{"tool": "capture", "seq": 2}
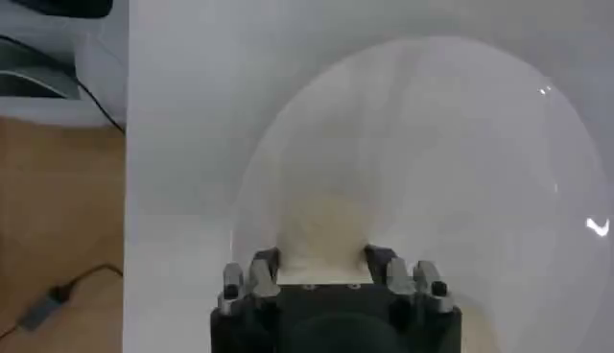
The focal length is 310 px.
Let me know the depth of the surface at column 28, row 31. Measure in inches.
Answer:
Approximately 24.7 inches.
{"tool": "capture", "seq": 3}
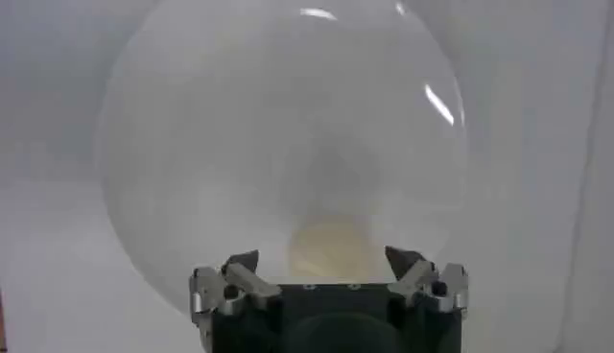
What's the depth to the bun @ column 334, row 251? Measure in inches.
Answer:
Approximately 11.3 inches.
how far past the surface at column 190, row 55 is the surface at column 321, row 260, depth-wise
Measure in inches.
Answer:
Approximately 1.9 inches.
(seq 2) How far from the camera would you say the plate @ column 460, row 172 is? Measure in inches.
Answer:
Approximately 10.0 inches.
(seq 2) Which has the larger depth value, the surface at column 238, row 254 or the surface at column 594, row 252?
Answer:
The surface at column 594, row 252.
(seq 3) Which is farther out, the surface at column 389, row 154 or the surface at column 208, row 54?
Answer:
The surface at column 389, row 154.
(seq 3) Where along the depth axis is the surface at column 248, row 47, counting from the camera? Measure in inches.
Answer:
Approximately 9.7 inches.
